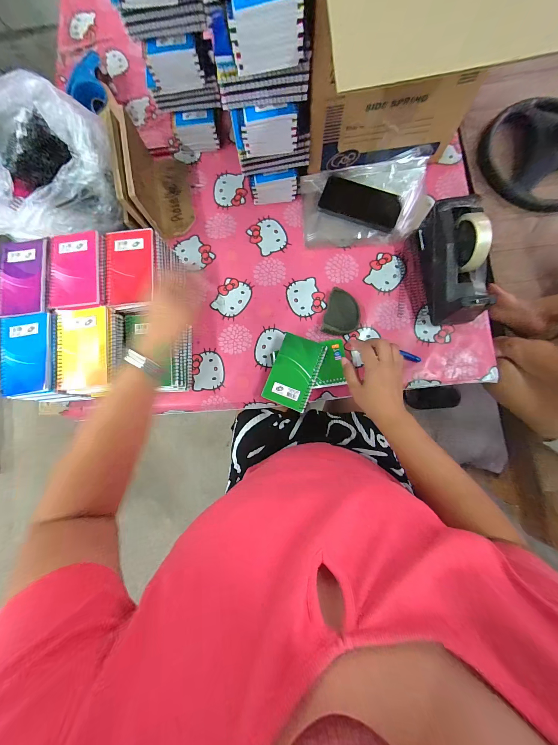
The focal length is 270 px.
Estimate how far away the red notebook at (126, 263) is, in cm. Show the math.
Opposite edges: (129, 230), (129, 305)
Physical size ≈ 12.9 cm
Size in the image = 305 − 230 = 75 px
Distance = focal length × physical size / size in the image = 270 × 12.9 / 75 = 46.4 cm
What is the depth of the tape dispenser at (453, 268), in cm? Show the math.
Opposite edges: (447, 198), (466, 323)
Physical size ≈ 22.7 cm
Size in the image = √((466 − 447)² + (323 − 198)²) = 126 px
Distance = focal length × physical size / size in the image = 270 × 22.7 / 126 = 48.6 cm
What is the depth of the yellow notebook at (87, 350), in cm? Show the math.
Opposite edges: (84, 309), (83, 395)
Physical size ≈ 14.2 cm
Size in the image = √((84 − 83)² + (395 − 309)²) = 86 px
Distance = focal length × physical size / size in the image = 270 × 14.2 / 86 = 44.6 cm
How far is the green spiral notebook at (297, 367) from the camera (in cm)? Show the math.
Opposite edges: (306, 338), (281, 406)
Physical size ≈ 13.5 cm
Size in the image = √((306 − 281)² + (406 − 338)²) = 72 px
Distance = focal length × physical size / size in the image = 270 × 13.5 / 72 = 50.6 cm
